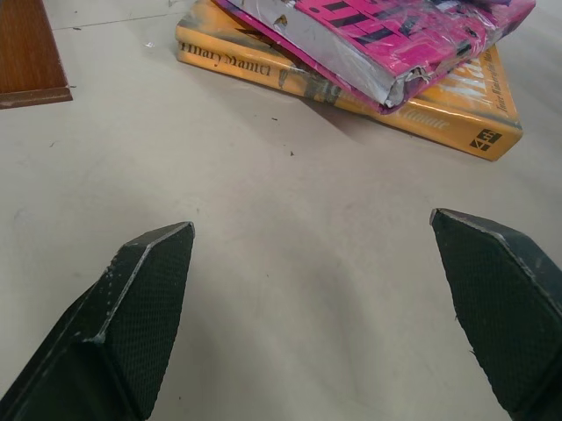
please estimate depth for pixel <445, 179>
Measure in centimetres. 21.4 centimetres.
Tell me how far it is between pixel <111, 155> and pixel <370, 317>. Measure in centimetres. 14.5 centimetres.
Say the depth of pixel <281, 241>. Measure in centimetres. 16.2 centimetres.
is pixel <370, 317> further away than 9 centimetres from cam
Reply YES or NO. YES.
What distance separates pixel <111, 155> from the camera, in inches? 6.8 inches.
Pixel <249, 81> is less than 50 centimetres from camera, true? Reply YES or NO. YES.
